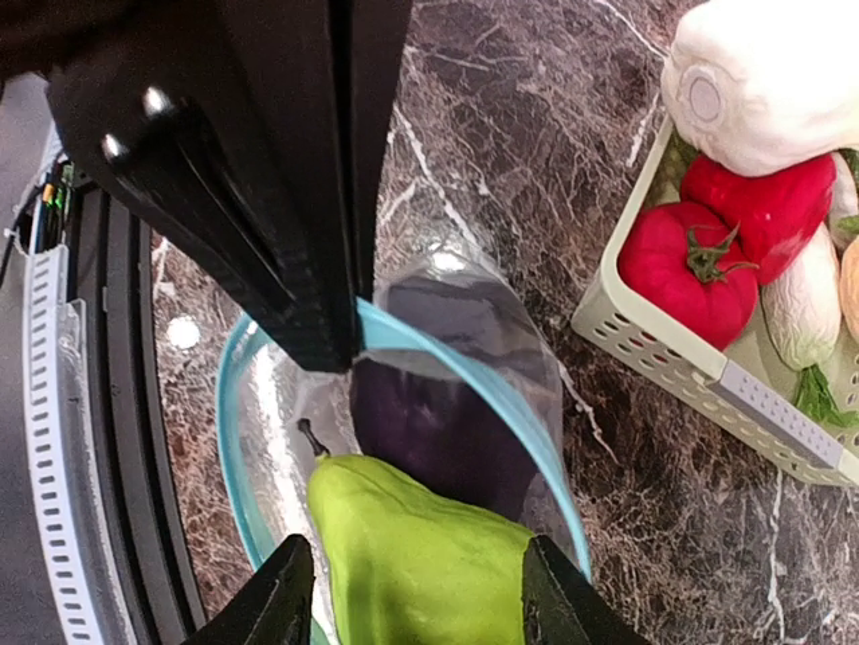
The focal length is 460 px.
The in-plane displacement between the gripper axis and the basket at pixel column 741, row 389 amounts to 12.4 cm right and 0.2 cm up.
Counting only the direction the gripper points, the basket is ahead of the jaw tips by 5.9 cm.
